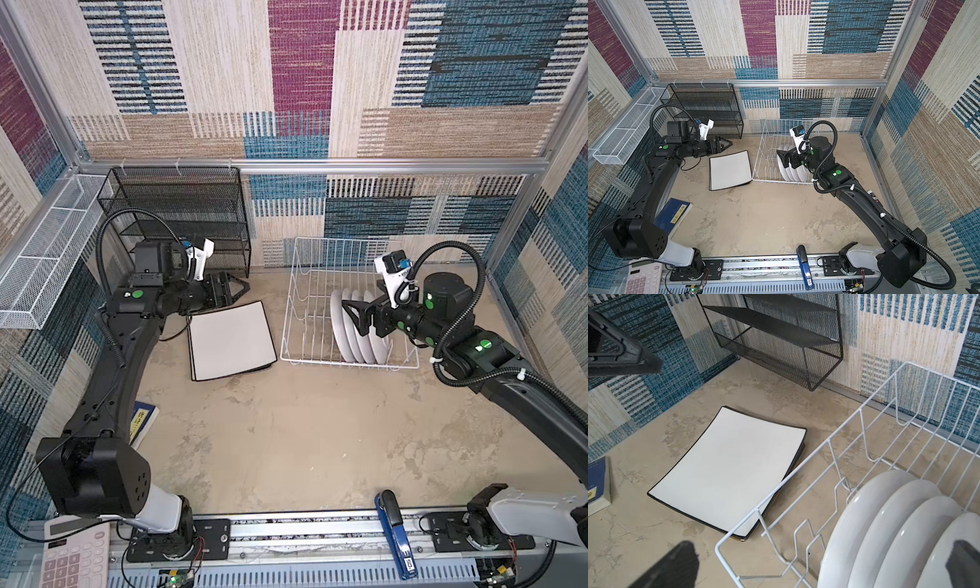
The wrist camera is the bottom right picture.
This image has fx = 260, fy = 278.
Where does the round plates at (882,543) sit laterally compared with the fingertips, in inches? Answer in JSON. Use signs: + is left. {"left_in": -2.2}
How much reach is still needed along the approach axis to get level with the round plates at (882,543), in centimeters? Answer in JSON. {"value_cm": 9.7}
